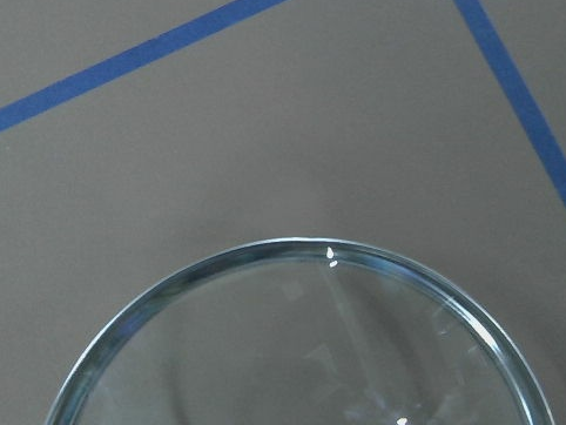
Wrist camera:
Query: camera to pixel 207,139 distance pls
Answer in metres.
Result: 0.242 m.
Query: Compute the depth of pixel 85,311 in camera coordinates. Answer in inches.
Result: 9.4 in.
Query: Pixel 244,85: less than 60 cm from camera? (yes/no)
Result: Yes.
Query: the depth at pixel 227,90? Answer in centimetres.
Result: 24.4 cm.
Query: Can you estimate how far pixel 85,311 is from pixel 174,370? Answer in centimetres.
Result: 5.1 cm.
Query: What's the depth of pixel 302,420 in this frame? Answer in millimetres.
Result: 222 mm.
